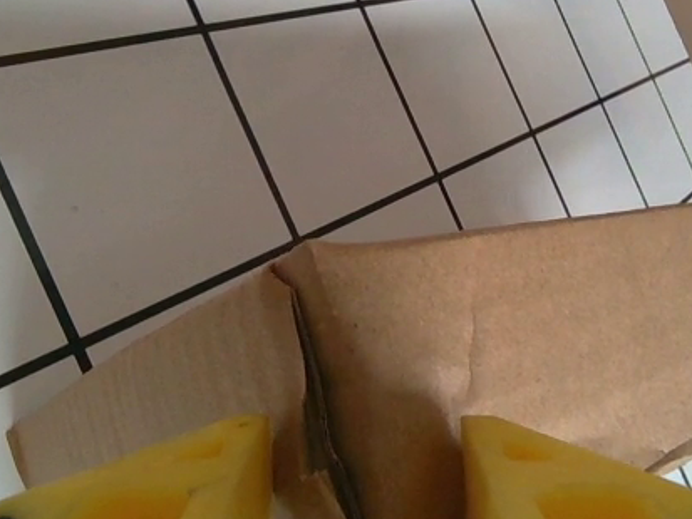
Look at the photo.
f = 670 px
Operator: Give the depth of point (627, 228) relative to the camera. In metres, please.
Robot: The distance from the camera to point (627, 228) is 0.135 m.
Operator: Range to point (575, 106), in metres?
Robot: From where the picture was taken, point (575, 106) is about 0.451 m away.
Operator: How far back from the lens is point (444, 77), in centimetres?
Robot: In camera coordinates, point (444, 77) has a depth of 36.9 cm.
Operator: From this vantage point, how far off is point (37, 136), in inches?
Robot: The distance from the camera to point (37, 136) is 8.9 in.
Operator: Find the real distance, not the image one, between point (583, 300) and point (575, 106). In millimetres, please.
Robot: The real-world distance between point (583, 300) and point (575, 106) is approximately 368 mm.
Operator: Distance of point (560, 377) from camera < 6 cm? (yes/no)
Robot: No
